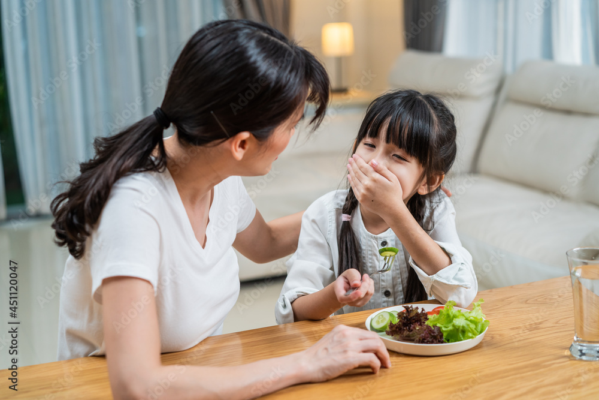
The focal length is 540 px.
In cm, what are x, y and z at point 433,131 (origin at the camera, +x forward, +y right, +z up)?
(131, 32, 17)

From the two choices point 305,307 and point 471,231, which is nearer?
point 305,307

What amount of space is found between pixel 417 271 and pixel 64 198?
73 cm

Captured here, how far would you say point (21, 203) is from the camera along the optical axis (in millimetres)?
4445

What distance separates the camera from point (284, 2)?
476cm

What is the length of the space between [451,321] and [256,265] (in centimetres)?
191

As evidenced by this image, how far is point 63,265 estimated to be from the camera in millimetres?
3344

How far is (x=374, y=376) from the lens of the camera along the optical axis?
2.96 feet

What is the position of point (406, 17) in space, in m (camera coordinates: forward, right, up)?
(4.70, 0.93, 1.59)

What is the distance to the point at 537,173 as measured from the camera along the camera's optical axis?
2.88m

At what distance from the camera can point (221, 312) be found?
3.69 ft

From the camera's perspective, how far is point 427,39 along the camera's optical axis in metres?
4.54

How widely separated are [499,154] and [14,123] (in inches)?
138

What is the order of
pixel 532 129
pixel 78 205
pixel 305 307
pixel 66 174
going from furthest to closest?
1. pixel 66 174
2. pixel 532 129
3. pixel 305 307
4. pixel 78 205

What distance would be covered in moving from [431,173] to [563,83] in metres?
1.98

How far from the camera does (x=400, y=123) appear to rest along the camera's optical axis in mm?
1267

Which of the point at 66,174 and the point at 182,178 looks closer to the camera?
the point at 182,178

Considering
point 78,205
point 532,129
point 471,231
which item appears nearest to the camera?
point 78,205

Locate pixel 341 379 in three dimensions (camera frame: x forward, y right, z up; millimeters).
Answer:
(896, 70, -297)

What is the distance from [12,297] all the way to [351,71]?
386 cm

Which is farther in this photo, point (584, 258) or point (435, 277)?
point (435, 277)

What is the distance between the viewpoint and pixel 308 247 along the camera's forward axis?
4.43 ft

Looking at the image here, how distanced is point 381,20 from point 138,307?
194 inches
